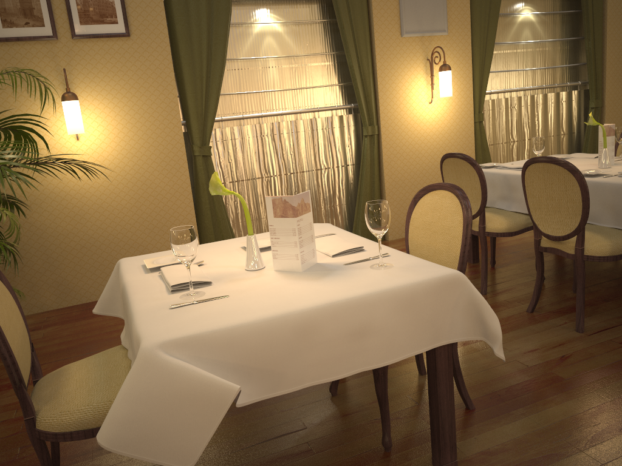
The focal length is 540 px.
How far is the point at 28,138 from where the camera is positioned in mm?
3457

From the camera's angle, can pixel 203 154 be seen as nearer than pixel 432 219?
No

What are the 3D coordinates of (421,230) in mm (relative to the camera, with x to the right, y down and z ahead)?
(489, -12, 2388)

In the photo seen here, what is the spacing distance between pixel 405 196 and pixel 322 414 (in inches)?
129

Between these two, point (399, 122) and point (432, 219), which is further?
point (399, 122)

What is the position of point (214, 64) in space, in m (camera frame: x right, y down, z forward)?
(-0.80, -1.39, 4.43)

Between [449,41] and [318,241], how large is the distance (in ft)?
12.3

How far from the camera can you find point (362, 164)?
16.9ft

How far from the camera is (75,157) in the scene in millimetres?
4120

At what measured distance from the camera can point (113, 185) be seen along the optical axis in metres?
4.26

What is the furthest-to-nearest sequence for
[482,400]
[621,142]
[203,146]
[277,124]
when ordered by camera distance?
[277,124]
[203,146]
[621,142]
[482,400]

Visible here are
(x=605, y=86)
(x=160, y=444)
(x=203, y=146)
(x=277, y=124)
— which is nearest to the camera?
(x=160, y=444)

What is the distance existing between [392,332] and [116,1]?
3572mm

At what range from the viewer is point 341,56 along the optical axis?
506 cm

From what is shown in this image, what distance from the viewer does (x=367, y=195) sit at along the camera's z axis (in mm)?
5166

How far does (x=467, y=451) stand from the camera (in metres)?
2.03

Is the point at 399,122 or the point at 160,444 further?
the point at 399,122

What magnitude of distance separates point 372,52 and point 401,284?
3.81 m

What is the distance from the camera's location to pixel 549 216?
9.81 ft

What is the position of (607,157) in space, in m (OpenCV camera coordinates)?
(1.94, -0.50, 3.53)

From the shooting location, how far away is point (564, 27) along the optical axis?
6.03 m

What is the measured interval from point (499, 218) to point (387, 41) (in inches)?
86.9

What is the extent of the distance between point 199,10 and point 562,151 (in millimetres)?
4351
